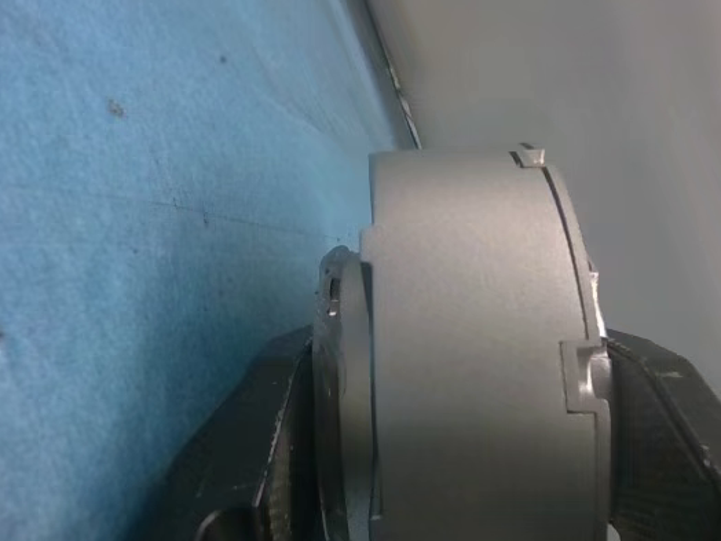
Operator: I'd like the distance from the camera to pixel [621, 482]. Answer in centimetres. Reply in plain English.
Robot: The depth of pixel [621, 482] is 7.8 cm.
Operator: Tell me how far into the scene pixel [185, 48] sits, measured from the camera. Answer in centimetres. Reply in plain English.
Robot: The photo places pixel [185, 48] at a depth of 13.8 cm.
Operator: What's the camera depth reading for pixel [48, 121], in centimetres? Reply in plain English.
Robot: The z-distance from the camera to pixel [48, 121] is 8.2 cm.
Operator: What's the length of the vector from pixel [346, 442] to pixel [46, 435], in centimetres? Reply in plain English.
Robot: As the crow flies, pixel [346, 442] to pixel [46, 435] is 3.6 cm.
